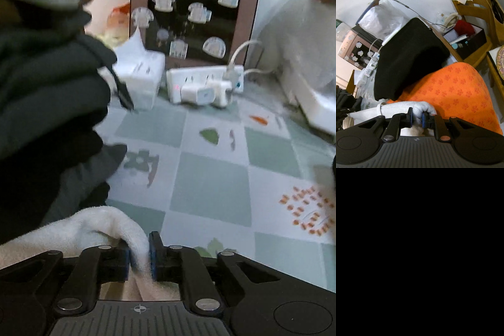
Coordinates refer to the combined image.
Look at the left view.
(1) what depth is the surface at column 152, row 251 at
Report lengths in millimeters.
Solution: Approximately 112 mm.
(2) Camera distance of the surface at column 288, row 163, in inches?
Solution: Roughly 13.2 in.
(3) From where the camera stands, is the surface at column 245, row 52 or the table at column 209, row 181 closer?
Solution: The table at column 209, row 181 is nearer.
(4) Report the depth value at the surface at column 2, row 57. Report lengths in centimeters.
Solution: About 8.3 cm.
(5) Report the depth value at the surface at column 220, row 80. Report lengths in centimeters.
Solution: 41.3 cm, roughly.
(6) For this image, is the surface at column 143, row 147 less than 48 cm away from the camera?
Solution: Yep
